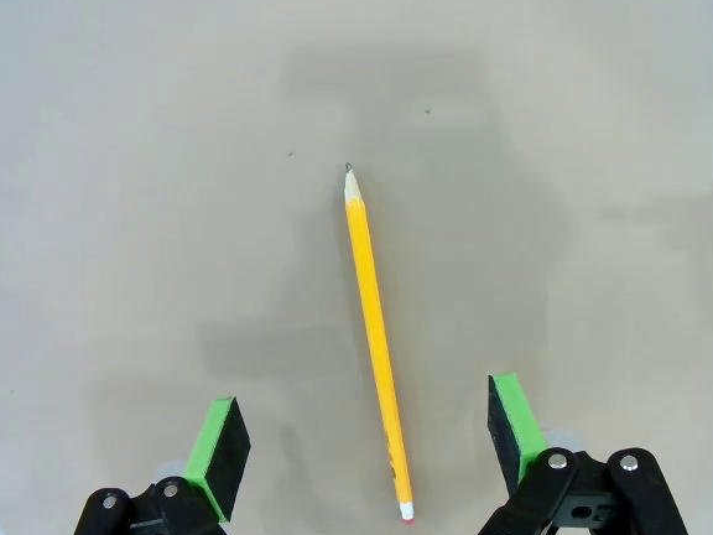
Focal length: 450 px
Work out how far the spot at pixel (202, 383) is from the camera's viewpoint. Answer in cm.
20.5
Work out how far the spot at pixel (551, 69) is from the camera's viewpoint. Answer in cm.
16.1
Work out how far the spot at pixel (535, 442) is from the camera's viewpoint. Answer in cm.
10.4
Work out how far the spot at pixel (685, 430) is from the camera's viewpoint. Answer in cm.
20.1
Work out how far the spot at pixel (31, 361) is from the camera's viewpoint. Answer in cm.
21.1
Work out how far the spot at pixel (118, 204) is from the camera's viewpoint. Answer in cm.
18.5
